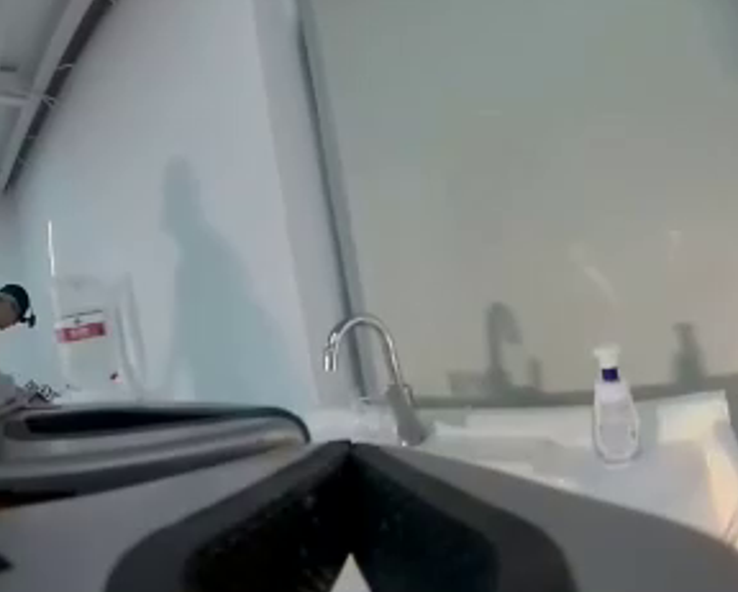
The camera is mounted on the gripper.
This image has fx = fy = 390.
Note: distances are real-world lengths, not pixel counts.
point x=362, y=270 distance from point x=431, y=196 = 9.8 in.
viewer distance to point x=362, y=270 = 36.8 in.
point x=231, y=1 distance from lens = 36.2 in.
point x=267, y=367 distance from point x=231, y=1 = 41.8 in.
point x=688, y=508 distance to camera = 13.1 in.
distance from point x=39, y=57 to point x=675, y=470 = 125.9 in.
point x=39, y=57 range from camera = 66.0 in.
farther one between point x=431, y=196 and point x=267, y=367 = Point x=267, y=367.
